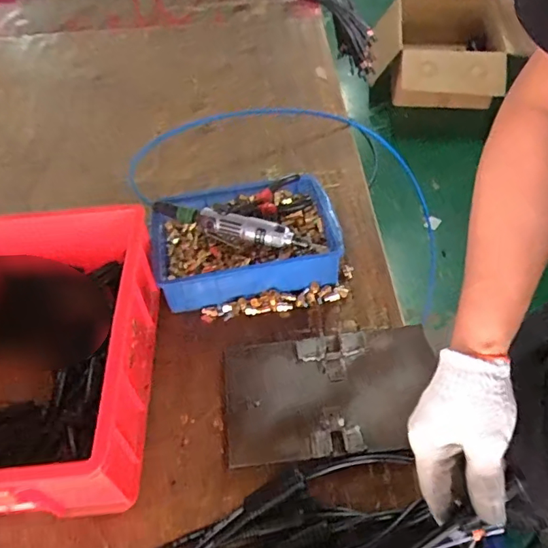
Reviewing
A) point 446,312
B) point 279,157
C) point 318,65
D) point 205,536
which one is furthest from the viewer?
point 446,312

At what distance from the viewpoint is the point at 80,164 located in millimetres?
1087

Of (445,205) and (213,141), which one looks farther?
(445,205)

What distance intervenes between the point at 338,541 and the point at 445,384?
0.23m

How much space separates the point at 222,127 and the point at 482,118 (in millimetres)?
1480

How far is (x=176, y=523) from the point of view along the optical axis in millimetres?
568

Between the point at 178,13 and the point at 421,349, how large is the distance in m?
1.41

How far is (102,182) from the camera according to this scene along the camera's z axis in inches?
44.27

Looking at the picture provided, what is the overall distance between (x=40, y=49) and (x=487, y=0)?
78.84 inches

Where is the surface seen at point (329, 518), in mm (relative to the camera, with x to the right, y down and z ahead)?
(62, 271, 537)

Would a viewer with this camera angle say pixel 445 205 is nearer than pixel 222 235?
No

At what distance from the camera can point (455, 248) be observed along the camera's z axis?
1726mm

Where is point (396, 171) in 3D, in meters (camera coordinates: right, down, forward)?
(0.501, -0.418, 1.985)

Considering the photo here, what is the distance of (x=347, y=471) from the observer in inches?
23.00

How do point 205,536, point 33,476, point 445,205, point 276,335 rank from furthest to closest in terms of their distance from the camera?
1. point 445,205
2. point 276,335
3. point 205,536
4. point 33,476

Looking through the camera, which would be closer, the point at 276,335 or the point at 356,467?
the point at 356,467

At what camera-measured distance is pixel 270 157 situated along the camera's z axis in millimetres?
1023

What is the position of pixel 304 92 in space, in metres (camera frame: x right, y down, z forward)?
(0.075, -0.446, 1.194)

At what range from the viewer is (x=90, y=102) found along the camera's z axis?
1269 millimetres

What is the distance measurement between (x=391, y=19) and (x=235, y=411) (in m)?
2.17

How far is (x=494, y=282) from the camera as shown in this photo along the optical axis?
1.384ft

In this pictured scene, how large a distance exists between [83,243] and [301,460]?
0.46 meters

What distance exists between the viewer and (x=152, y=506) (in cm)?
58.2
